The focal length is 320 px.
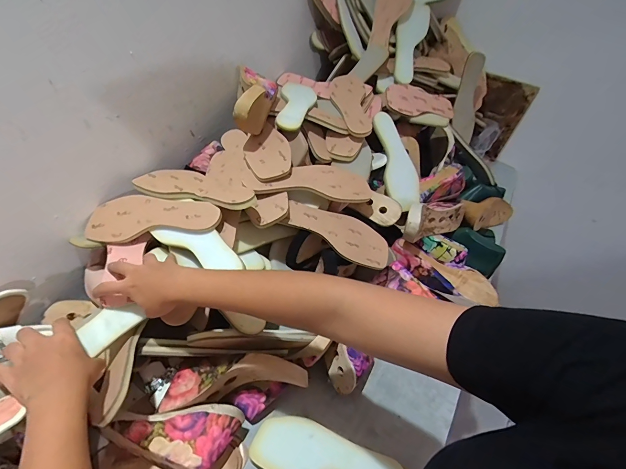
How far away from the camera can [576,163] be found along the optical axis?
42.26 inches

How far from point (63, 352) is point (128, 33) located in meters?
0.453

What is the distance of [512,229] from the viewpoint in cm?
146.4

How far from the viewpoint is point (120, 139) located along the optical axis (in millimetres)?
546

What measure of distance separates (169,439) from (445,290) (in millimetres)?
517

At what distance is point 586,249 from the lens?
144.0cm

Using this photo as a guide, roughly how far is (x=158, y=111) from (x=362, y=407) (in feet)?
2.113

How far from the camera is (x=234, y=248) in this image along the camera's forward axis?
1.751 feet

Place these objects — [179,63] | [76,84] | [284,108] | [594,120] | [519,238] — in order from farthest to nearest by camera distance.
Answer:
1. [519,238]
2. [594,120]
3. [284,108]
4. [179,63]
5. [76,84]

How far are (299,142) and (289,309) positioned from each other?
15.40 inches

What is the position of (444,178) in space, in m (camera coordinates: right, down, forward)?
(0.291, -0.124, 0.710)

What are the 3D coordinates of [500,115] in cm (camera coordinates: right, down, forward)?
(61.9, -39.4, 105.8)

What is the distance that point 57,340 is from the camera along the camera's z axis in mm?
369

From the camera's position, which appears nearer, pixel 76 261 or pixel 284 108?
pixel 76 261

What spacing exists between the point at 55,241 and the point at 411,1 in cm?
96.3

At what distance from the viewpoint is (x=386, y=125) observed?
2.426 feet

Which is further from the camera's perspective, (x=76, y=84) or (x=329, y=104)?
(x=329, y=104)

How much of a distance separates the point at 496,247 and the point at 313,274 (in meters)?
0.564

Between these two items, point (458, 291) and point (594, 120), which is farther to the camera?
point (594, 120)

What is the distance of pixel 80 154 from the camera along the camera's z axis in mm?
496

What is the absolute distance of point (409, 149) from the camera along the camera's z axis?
75.5 cm

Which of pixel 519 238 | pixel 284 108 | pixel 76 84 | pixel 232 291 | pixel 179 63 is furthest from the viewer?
pixel 519 238

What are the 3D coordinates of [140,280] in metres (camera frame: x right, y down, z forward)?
(-0.231, 0.062, 0.427)
